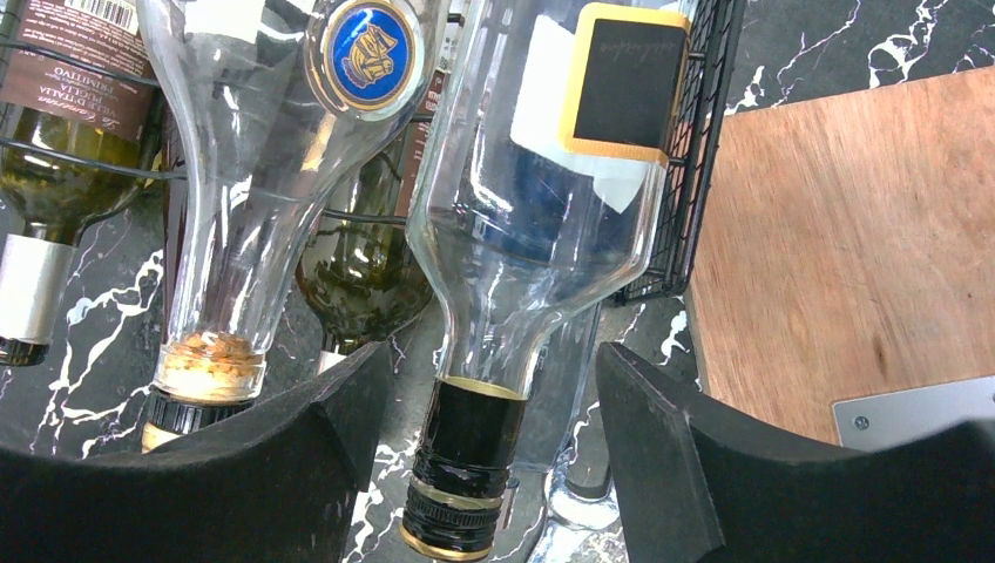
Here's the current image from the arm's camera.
- So in this frame, is the wine rack seen at (x=716, y=28) off to the right or the left of the gripper? Answer in JSON.
- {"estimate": "right"}
- Relative to the photo, should the wooden board seen at (x=840, y=307) be pushed down or up so it arrives at the wine rack seen at (x=716, y=28)? Answer in JSON.
- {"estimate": "up"}
- Which horizontal side of the robot's hand does the wine bottle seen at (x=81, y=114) occupy in the photo? Answer in JSON.
- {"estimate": "left"}
